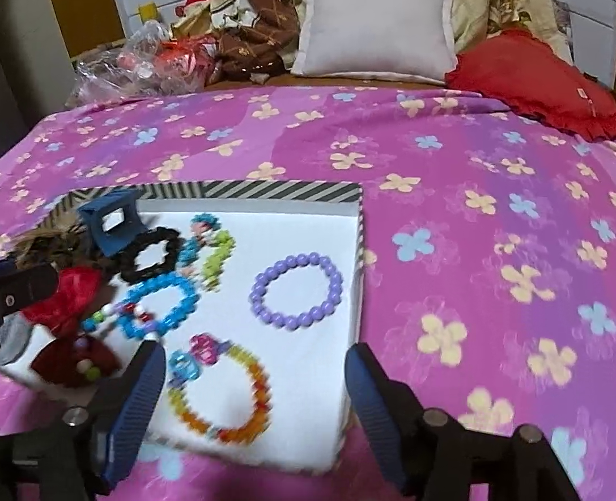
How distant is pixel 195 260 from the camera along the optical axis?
0.929ft

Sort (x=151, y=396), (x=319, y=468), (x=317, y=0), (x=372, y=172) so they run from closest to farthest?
1. (x=151, y=396)
2. (x=319, y=468)
3. (x=372, y=172)
4. (x=317, y=0)

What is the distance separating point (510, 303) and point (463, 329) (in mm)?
50

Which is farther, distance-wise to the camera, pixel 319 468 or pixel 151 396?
pixel 319 468

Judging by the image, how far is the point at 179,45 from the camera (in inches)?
31.44

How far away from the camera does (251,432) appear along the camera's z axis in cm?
17.6

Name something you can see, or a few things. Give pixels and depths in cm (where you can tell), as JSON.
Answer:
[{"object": "purple bead bracelet", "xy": [297, 290]}, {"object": "rainbow bracelet", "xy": [219, 394]}, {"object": "blue bead bracelet", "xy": [155, 303]}, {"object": "black scrunchie", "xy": [150, 253], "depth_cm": 29.5}]

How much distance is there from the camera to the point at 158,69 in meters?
0.767

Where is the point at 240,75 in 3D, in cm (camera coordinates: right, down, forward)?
(-15.8, -45.1, 79.8)

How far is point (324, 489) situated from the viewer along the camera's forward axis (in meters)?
0.154

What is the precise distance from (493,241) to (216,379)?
0.834ft

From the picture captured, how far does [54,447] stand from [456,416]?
0.199 meters

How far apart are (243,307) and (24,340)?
7.82 inches

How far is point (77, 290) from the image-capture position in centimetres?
23.4

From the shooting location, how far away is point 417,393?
0.629ft

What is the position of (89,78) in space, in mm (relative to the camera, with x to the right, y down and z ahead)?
(-543, -457, 686)

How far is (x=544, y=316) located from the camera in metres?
0.219

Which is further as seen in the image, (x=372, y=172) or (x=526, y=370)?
(x=372, y=172)
